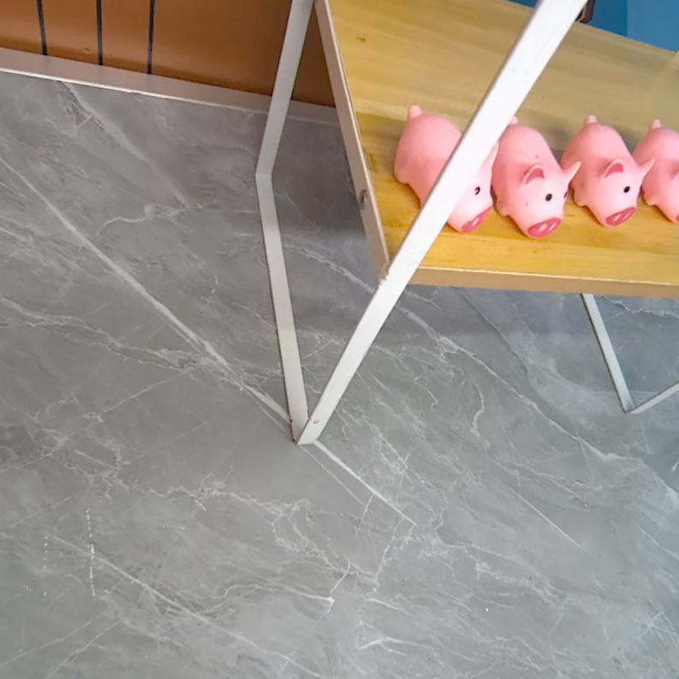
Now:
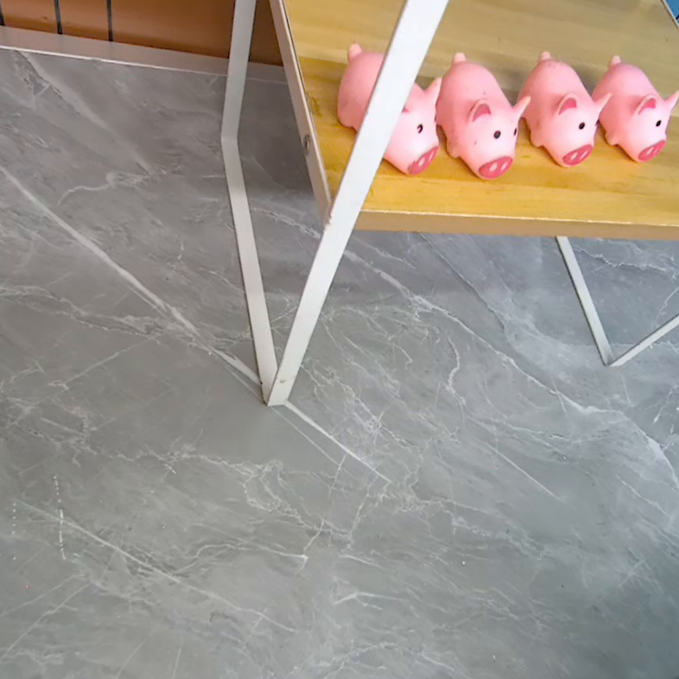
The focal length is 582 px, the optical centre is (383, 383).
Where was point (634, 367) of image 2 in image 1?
[653, 415]
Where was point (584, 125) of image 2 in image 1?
[628, 189]
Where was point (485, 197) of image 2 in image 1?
[532, 255]
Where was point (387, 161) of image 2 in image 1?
[447, 223]
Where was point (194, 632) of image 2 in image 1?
[221, 675]
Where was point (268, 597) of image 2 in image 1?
[294, 640]
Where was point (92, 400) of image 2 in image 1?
[126, 433]
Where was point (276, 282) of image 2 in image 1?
[307, 319]
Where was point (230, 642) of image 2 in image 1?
out of view
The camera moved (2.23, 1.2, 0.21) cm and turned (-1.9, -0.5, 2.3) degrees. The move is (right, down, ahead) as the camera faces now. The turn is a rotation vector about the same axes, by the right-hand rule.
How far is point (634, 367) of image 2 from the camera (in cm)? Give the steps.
Match in image 1: (653, 415)
Lens distortion: small
With the camera's turn undone = (653, 415) rotated by (1.9, 0.5, -2.3) degrees = (660, 385)
Disparity in x = 660 − 634 = 26 px
Pixels from centre = 660 − 383 = 277 px
Depth = (focal length × move right − pixels from centre × move ahead) ÷ disparity = (582 × 2.23 − 277 × 0.21) ÷ 26 = (1297.86 − 58.17) ÷ 26 = 1239.69 ÷ 26 = 47.7 cm
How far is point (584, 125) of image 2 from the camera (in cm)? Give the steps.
Match in image 1: (628, 189)
Lens distortion: small, but non-square pixels can throw off triangulation
Estimated depth ≈ 26.9 cm
